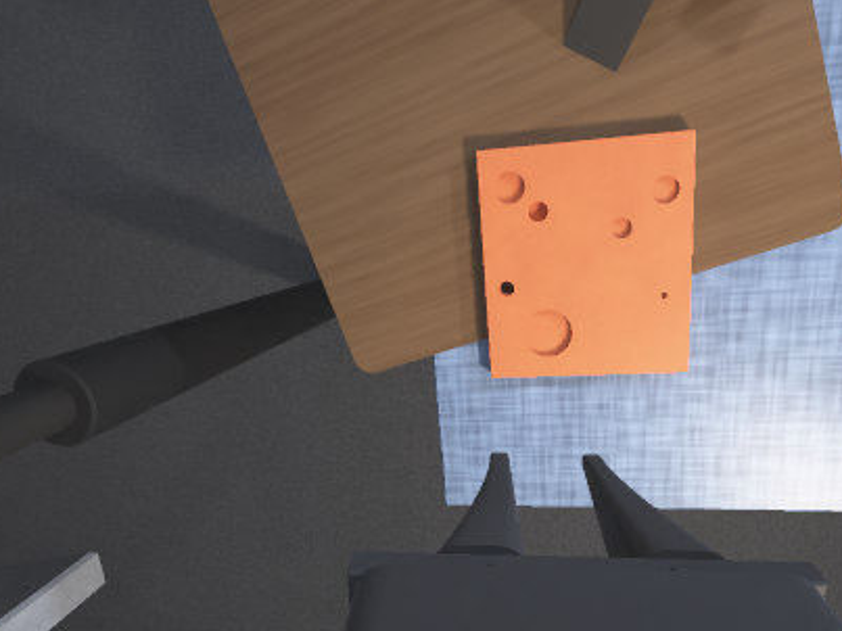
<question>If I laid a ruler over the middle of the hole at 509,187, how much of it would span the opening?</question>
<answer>~24 mm</answer>
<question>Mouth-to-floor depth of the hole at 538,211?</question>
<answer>~7 mm</answer>
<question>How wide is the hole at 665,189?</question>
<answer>~20 mm</answer>
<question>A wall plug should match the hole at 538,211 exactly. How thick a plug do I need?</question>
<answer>~16 mm</answer>
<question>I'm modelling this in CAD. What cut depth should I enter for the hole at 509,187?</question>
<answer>~5 mm</answer>
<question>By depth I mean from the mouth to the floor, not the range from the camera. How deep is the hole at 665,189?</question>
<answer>~4 mm</answer>
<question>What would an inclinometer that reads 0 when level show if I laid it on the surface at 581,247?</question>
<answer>~0°</answer>
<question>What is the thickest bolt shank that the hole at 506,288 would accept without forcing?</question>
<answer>~12 mm</answer>
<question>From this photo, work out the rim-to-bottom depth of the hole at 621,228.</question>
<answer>~4 mm</answer>
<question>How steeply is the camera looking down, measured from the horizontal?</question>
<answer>~73°</answer>
